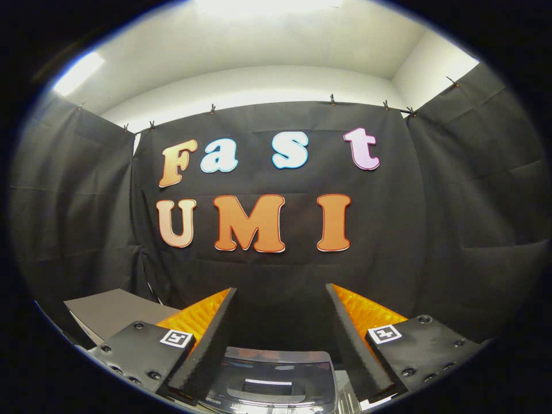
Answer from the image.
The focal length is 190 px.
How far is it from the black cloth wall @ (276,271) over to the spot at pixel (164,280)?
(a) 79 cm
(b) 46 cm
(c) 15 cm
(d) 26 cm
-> a
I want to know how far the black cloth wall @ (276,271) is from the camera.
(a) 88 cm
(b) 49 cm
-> a
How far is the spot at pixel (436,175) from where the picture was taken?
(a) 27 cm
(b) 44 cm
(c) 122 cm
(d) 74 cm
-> d
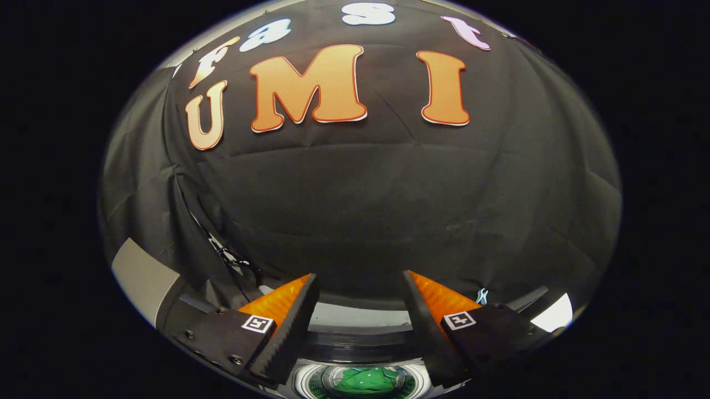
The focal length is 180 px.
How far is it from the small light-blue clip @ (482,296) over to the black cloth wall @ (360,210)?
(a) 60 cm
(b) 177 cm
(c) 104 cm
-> c
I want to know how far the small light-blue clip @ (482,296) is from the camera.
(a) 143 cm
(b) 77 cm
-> b
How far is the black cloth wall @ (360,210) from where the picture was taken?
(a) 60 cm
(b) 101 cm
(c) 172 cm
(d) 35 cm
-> a
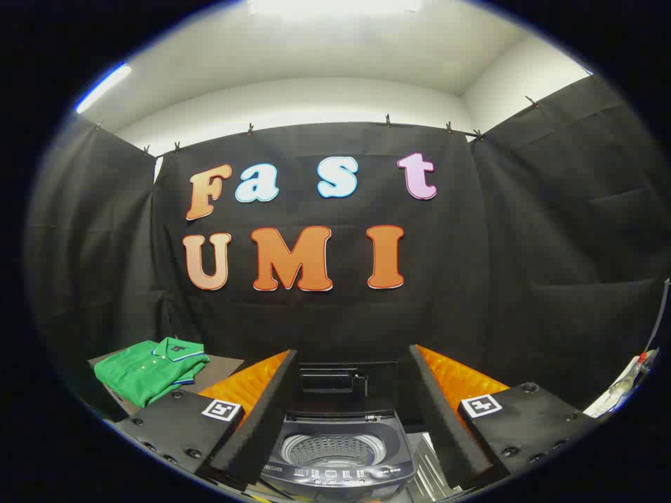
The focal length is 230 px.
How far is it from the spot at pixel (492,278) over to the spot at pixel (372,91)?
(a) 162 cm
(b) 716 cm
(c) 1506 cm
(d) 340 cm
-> a
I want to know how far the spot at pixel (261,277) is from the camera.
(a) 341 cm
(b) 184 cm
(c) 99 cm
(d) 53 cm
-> c
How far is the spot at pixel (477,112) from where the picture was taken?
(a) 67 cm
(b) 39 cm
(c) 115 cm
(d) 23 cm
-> c
